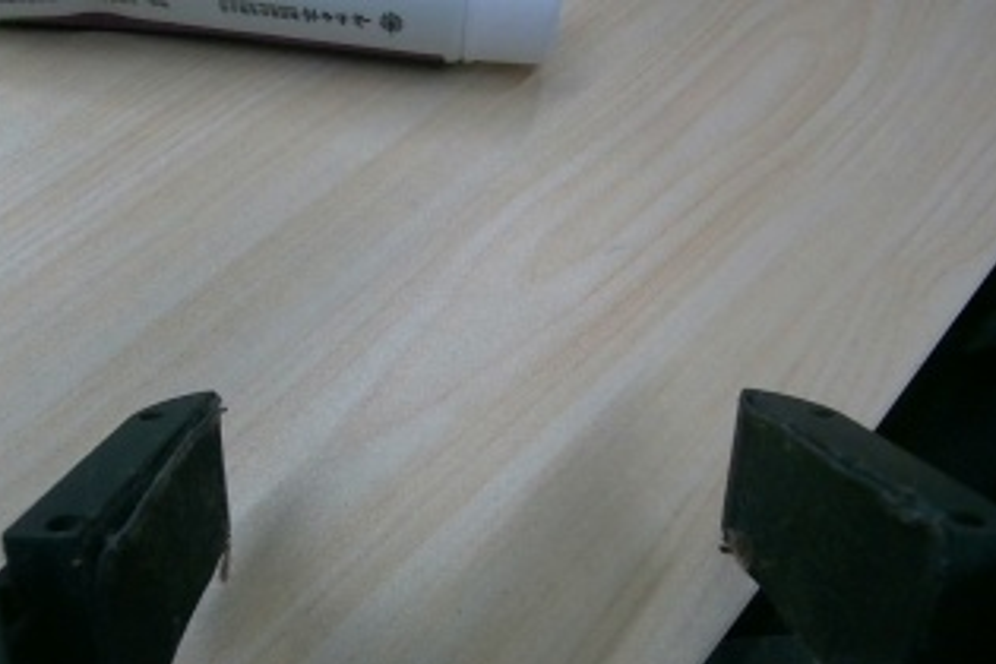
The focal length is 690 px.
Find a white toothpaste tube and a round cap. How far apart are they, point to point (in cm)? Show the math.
White toothpaste tube: pixel (472, 39), depth ≈ 14.8 cm
Round cap: pixel (529, 36), depth ≈ 14.7 cm
Gap across the image ≈ 1.2 cm
Depth gap = 14.8 - 14.7 = 0.1 cm
Distance = √(gap across the image² + depth gap²) = √(1.2² + 0.1²) = 1.2 cm
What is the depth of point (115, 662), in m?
0.062
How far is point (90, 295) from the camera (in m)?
0.132
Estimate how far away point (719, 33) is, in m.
0.169
